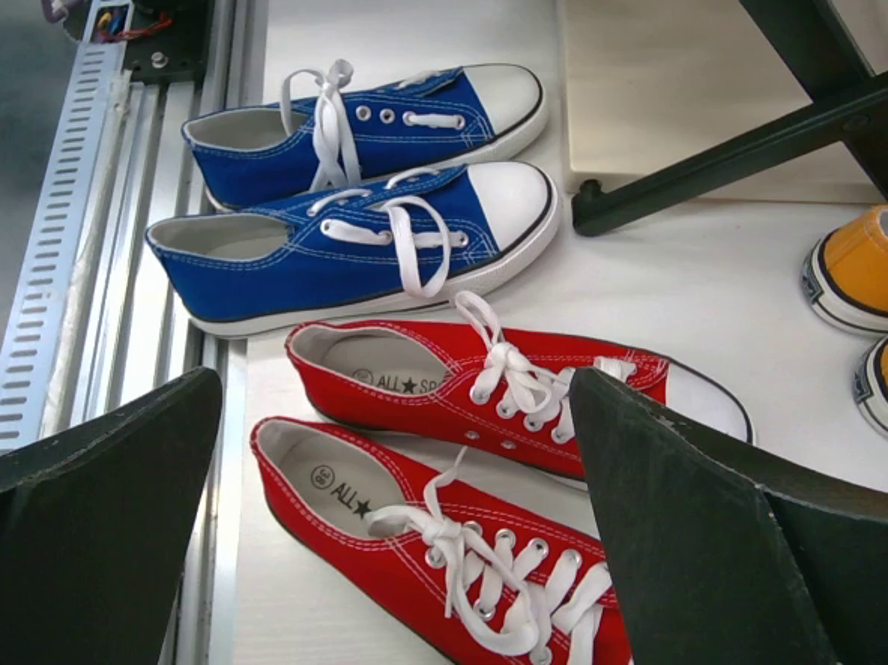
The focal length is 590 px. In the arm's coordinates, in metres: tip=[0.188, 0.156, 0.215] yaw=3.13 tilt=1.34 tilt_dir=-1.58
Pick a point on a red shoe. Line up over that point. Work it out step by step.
Red shoe: pixel (508, 586)
Spot straight below the gripper: (408, 490)
Error right in the picture ≈ 0.045 m
Error up in the picture ≈ -0.042 m
Picture right, in the arm's axes = (cos(yaw), sin(yaw)) = (cos(3.13), sin(3.13)) = (-1.000, 0.012)
Picture up, in the arm's axes = (-sin(yaw), cos(yaw)) = (-0.012, -1.000)
Move = error right × picture right + error up × picture up = 0.045 × (-1.000, 0.012) + (-0.042) × (-0.012, -1.000) = (-0.044, 0.043) m
Target = tip + move = (0.188, 0.156) + (-0.044, 0.043) = (0.144, 0.199) m
Length of the move = √((-0.044)² + 0.043²) = 0.062 m
Lined up before moving (within 0.02 m)? 0.062 ≥ 0.02, so no
